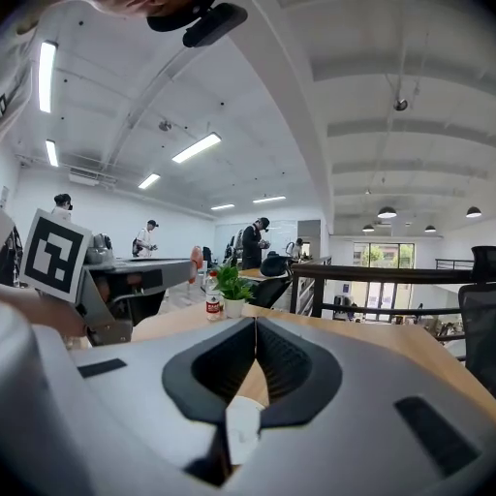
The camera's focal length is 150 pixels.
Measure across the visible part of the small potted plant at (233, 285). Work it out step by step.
Actual size ~ 22.5 cm
Edges: (227, 267), (242, 311)
Size in the image = sqrt((242 - 227)**2 + (311 - 267)**2) = 46 px
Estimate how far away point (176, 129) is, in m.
2.462
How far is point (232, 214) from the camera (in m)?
6.291
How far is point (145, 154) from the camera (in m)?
3.108
